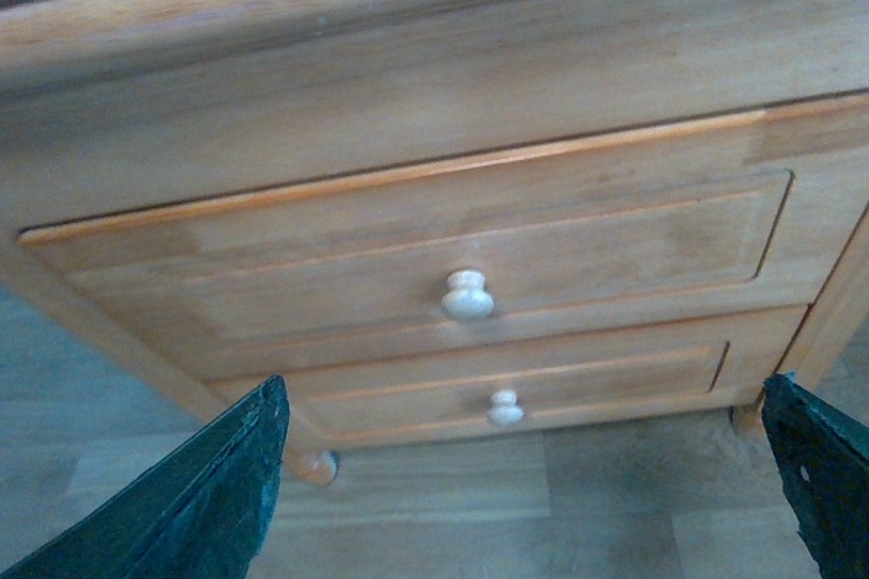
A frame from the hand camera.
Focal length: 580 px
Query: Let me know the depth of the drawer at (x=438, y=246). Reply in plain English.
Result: Estimated at 10.3 inches.
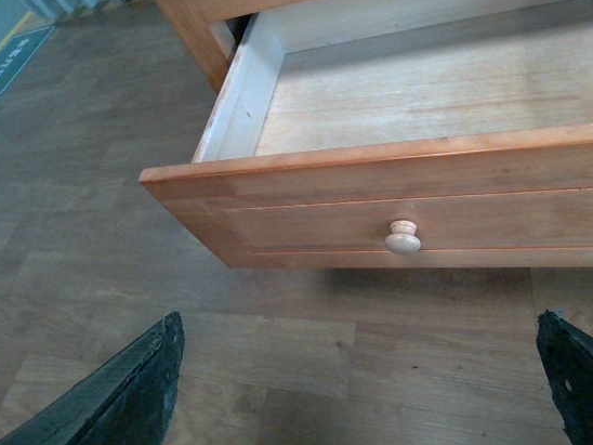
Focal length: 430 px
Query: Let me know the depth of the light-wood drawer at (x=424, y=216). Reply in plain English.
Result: Estimated at 11.6 inches.
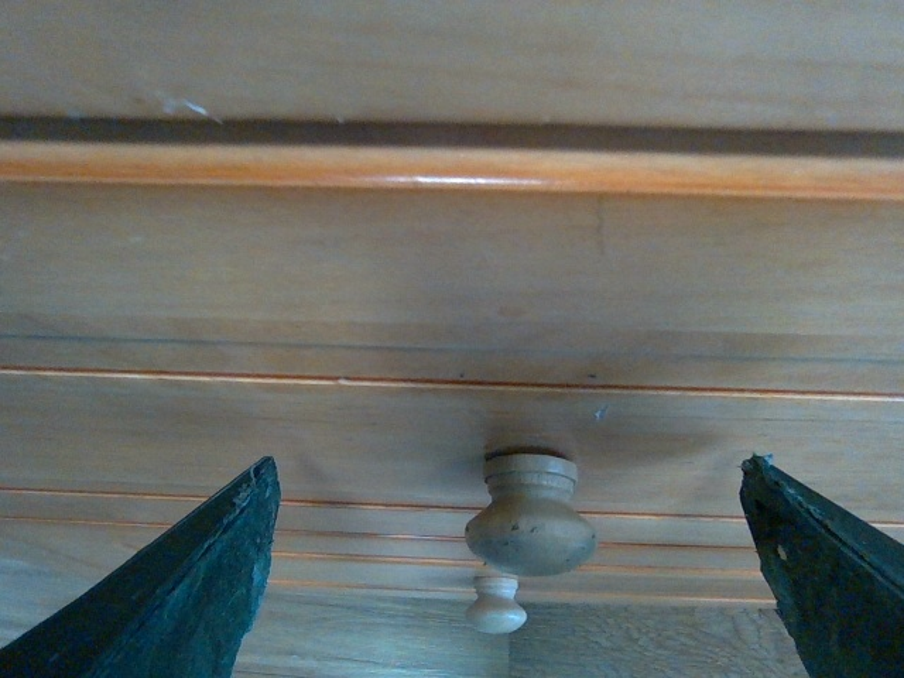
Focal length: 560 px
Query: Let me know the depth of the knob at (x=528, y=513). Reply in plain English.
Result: Estimated at 3.9 inches.
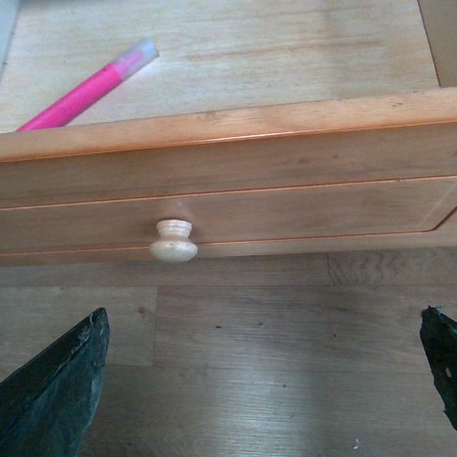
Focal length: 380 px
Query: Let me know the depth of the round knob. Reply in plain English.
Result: Estimated at 7.5 inches.
